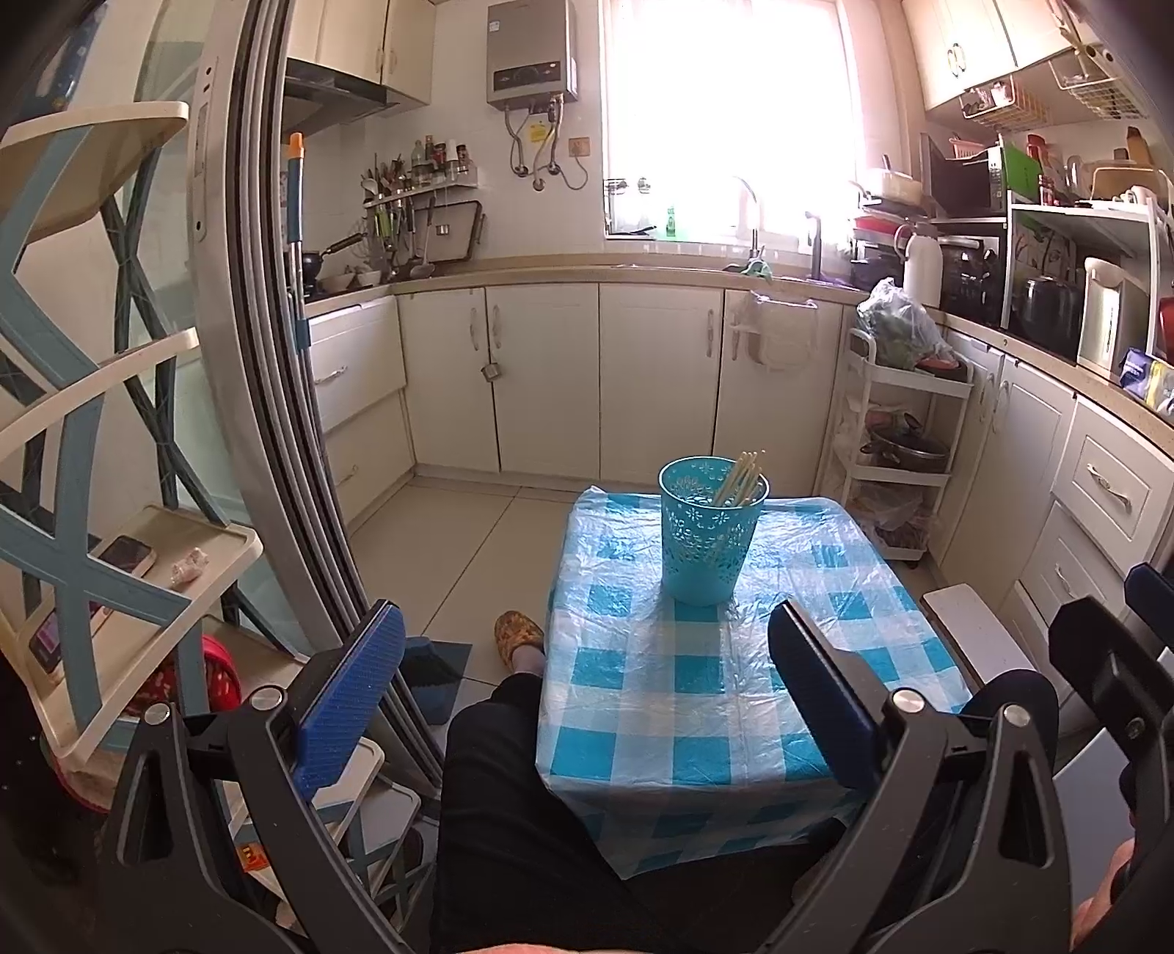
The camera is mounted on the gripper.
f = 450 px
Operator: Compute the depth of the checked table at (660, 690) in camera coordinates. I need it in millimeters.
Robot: 433 millimeters
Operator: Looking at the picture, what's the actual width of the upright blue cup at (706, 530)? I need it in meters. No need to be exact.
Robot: 0.11 meters
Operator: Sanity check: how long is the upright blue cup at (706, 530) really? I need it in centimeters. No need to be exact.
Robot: 19 centimeters
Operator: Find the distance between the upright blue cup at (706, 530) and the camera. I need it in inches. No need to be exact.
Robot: 19 inches
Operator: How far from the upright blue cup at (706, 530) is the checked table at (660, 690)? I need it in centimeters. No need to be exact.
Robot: 18 centimeters
